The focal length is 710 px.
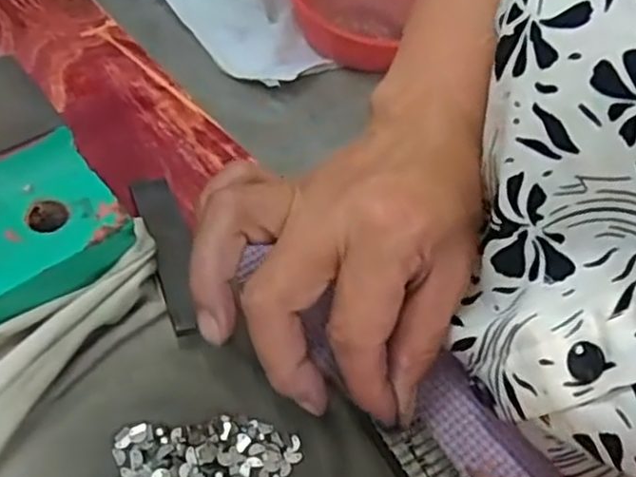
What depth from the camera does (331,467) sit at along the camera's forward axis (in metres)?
0.26

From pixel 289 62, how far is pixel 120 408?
126.7cm

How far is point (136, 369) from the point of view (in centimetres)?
26.7

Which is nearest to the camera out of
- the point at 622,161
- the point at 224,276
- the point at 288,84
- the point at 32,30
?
the point at 622,161

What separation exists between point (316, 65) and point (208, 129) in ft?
3.74

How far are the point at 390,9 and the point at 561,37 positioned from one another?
1.49m

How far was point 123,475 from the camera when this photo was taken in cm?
24.3

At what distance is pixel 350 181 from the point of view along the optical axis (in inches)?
9.92

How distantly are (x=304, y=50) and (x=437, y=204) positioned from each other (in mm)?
1364

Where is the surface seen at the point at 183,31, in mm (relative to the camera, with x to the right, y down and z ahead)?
(-292, -450, 1515)

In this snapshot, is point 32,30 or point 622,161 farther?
point 32,30

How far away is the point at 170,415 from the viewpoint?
0.26 m

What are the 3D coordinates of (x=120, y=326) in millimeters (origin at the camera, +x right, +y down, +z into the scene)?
(-75, 33, 264)

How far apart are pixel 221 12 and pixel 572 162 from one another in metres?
1.42

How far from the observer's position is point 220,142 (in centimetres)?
36.3

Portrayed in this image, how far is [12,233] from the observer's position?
0.798 feet

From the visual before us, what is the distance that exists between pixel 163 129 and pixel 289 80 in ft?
3.57

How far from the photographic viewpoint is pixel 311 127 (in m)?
1.39

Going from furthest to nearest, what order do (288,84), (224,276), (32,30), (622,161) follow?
(288,84), (32,30), (224,276), (622,161)

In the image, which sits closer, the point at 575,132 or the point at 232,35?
the point at 575,132

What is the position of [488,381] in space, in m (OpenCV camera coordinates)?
(0.061, 0.051, 0.261)

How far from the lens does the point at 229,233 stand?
23.3 centimetres

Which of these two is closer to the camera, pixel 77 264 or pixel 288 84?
pixel 77 264
